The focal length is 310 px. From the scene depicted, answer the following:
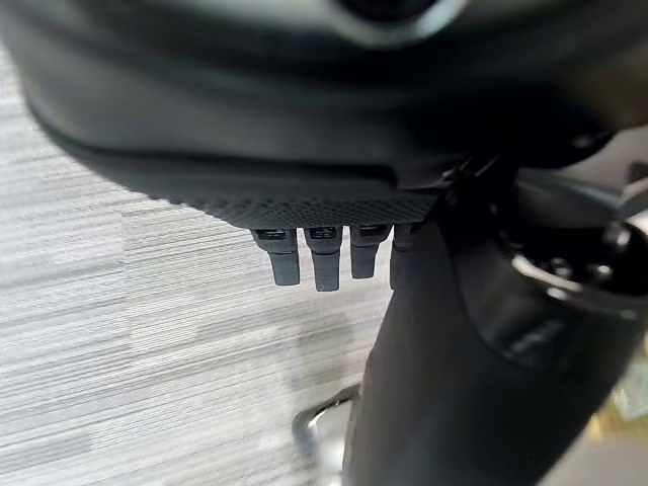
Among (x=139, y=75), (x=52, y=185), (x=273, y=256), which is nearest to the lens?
(x=139, y=75)

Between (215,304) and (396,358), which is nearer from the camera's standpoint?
(396,358)

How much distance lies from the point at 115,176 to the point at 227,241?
540mm

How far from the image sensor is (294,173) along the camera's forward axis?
62 mm

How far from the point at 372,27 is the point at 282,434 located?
56.4cm

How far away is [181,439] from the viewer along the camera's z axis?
1.559ft

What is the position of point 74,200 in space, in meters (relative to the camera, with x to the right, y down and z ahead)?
(-0.482, -0.101, 0.560)

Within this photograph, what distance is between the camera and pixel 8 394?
46.1 cm

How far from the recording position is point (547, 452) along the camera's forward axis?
5.2 centimetres

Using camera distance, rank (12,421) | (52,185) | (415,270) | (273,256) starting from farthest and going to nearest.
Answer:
1. (52,185)
2. (12,421)
3. (273,256)
4. (415,270)

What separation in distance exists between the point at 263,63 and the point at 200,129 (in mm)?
17

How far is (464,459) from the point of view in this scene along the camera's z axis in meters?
0.061

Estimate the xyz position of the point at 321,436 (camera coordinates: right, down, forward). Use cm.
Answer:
(-2.8, 29.3, 50.0)

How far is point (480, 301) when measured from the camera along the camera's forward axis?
0.054 metres

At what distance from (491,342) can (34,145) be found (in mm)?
836

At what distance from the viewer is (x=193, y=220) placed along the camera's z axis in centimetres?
58.0

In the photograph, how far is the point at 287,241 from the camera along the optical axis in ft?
0.418

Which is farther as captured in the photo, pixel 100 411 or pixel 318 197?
pixel 100 411

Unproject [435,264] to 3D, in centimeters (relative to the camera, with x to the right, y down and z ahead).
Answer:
(2.0, 0.2, 6.4)

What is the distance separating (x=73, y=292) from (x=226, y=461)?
375 millimetres

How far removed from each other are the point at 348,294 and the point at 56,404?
0.490 metres

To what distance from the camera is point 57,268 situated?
52.2 cm

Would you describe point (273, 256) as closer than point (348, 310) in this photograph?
Yes
